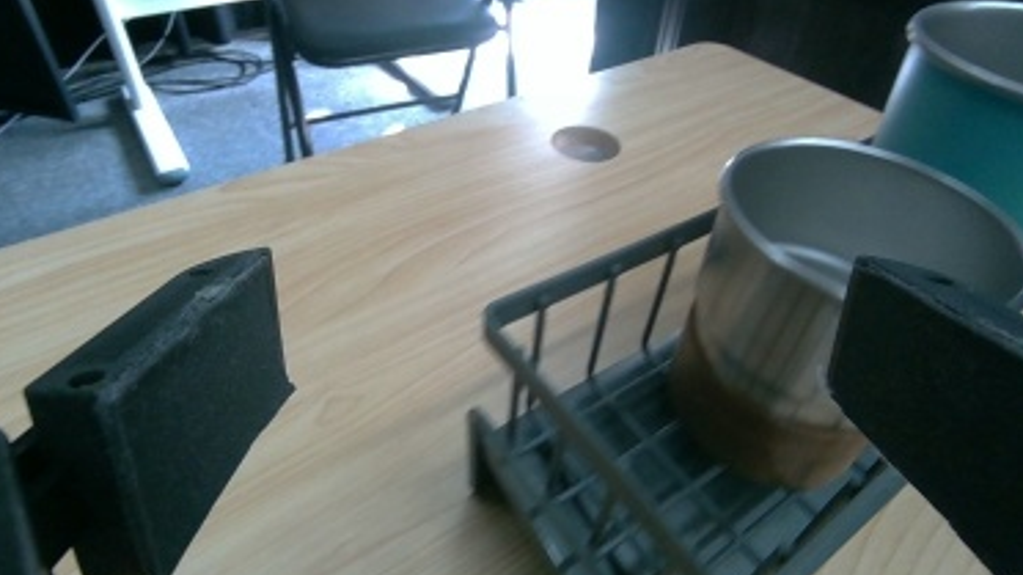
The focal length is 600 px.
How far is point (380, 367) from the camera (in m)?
0.274
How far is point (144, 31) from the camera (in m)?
1.733
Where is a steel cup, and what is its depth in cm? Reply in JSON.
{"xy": [826, 287], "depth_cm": 13.7}
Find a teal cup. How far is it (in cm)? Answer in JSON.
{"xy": [1005, 105], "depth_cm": 16.1}
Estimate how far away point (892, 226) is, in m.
0.190
